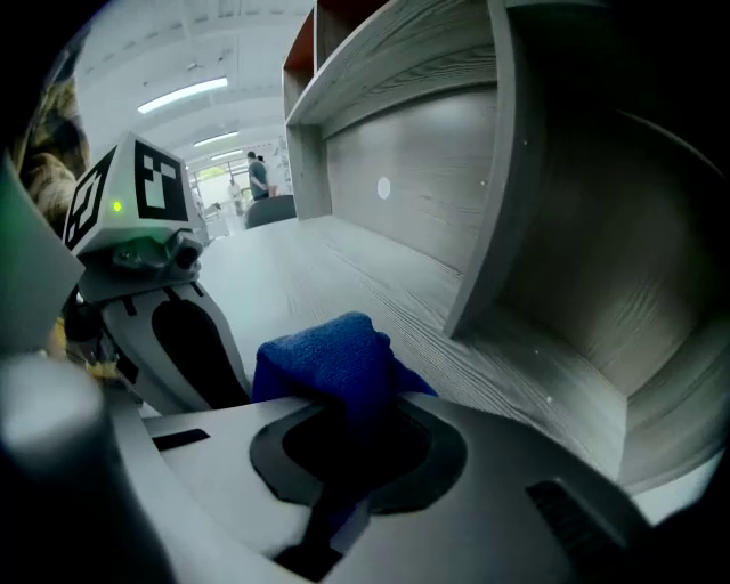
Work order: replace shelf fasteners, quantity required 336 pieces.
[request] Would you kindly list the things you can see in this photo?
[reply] I can see a blue cloth, a wooden shelving unit, a gripper, a white device with black-and-white square markers, a dark chair back, ceiling lights and people in the background.
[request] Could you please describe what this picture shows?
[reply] The picture shows a wide-angle view from a gripper with a blue cloth at its jaws, over a pale wood-grain surface beside a shelving unit, with a marker-covered device on the left and people farther back in a bright room.
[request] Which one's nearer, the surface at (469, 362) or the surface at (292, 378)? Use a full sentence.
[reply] From the camera's viewpoint, the closer of the surface at (469, 362) and the surface at (292, 378) is the surface at (292, 378).
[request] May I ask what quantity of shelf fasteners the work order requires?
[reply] The work order requires 336 pieces.
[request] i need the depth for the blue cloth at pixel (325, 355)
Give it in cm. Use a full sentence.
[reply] The estimated depth of the blue cloth at pixel (325, 355) from the camera is 8.7 cm.
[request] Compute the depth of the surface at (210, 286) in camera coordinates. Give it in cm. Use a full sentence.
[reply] Measured from the camera, the surface at (210, 286) is 25.1 cm away.
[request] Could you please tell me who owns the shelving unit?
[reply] I'm sorry, but the photo doesn't show who owns the shelving unit.
